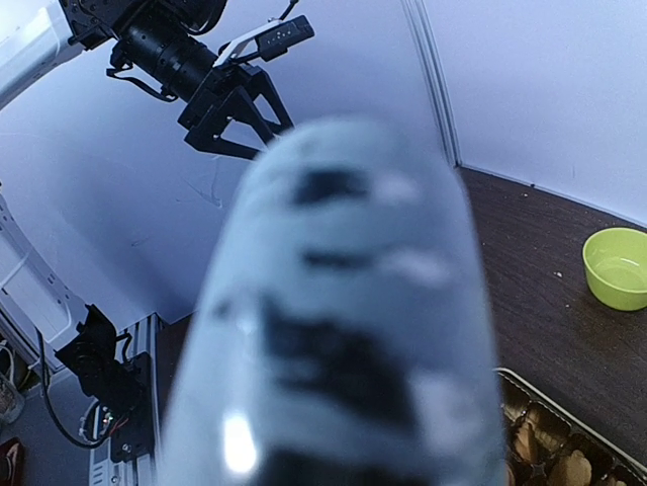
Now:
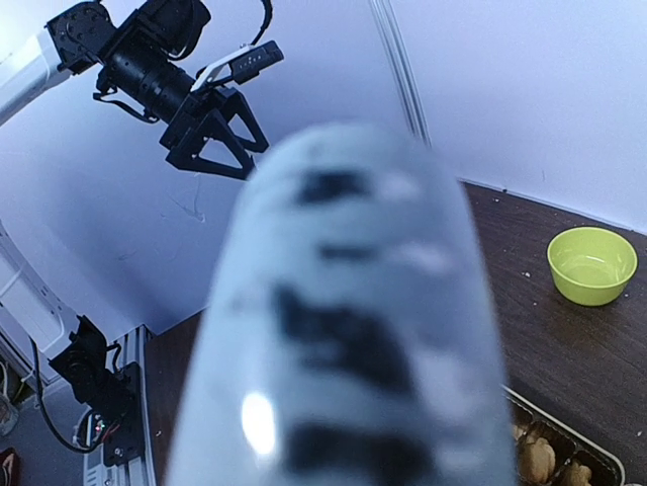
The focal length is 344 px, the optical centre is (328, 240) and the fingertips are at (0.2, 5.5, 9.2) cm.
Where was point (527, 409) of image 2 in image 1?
[565, 420]
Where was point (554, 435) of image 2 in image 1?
[591, 448]
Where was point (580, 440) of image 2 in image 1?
[619, 455]
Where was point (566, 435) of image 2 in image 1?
[605, 449]
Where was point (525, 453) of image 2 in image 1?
[559, 465]
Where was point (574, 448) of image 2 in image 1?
[612, 462]
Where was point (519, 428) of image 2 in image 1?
[553, 440]
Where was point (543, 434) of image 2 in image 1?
[579, 447]
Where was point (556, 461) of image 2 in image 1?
[592, 475]
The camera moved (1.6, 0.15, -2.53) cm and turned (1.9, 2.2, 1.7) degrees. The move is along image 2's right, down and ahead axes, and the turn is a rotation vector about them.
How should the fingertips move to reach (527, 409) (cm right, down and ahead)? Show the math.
Same point in image 1: (565, 420)
Lens distortion: too large to triangulate
Depth ~ 21.0 cm
Right of the camera ~ 15.2 cm
Down from the camera ~ 12.9 cm
Offset = (right, down, depth) - fingertips = (15.2, 12.9, 21.0) - (0.2, 5.5, 9.2) = (15.0, 7.4, 11.8) cm
Between the fingers? no
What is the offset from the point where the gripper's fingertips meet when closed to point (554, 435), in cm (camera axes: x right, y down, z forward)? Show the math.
Same point in image 1: (591, 448)
Lens distortion: too large to triangulate
Depth ~ 18.6 cm
Right of the camera ~ 16.7 cm
Down from the camera ~ 14.4 cm
Offset = (right, down, depth) - fingertips = (16.7, 14.4, 18.6) - (0.2, 5.5, 9.2) = (16.5, 8.9, 9.4) cm
Between the fingers? no
